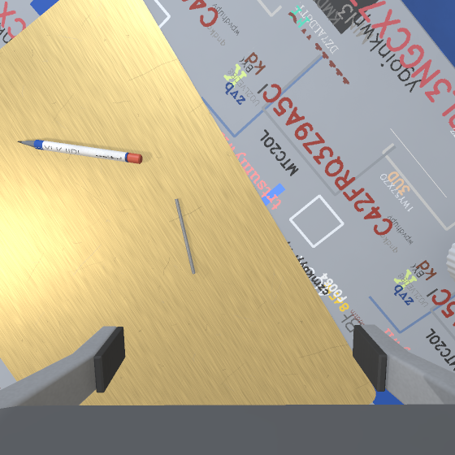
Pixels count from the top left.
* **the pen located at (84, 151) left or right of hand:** left
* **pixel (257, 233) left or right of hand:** right
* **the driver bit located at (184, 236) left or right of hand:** left
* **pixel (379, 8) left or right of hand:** right
